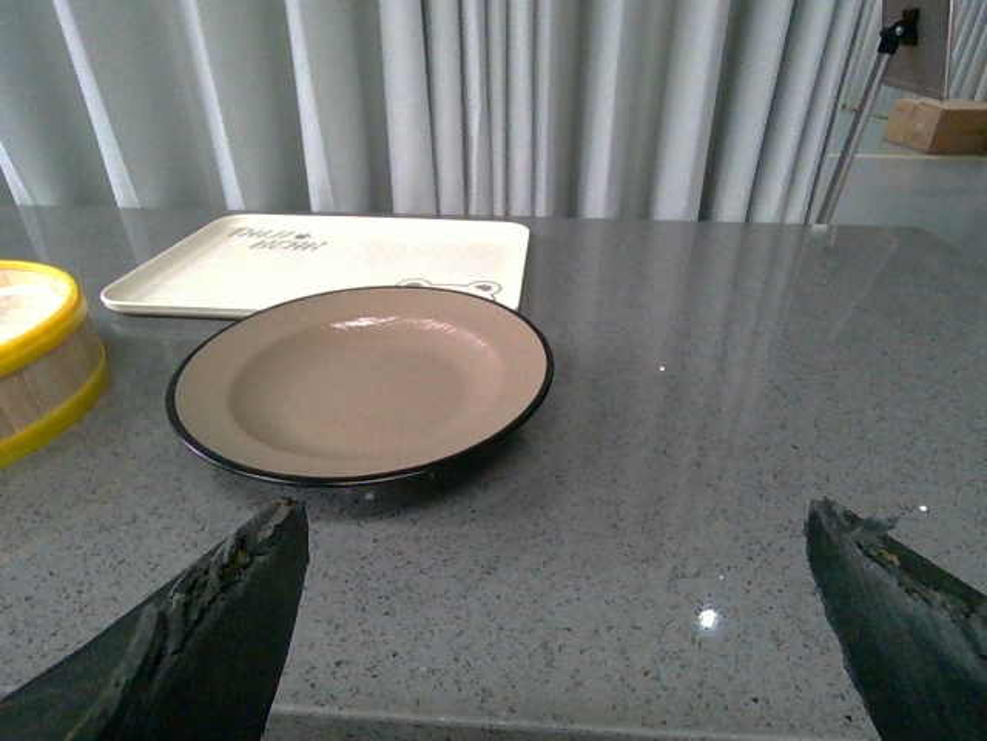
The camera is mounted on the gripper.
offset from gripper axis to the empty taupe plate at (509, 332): Right by 0.1 cm, down by 11.2 cm.
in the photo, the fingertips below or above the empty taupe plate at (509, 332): Below.
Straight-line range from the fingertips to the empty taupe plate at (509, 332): 32.1 cm.
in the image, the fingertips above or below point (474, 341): Below.
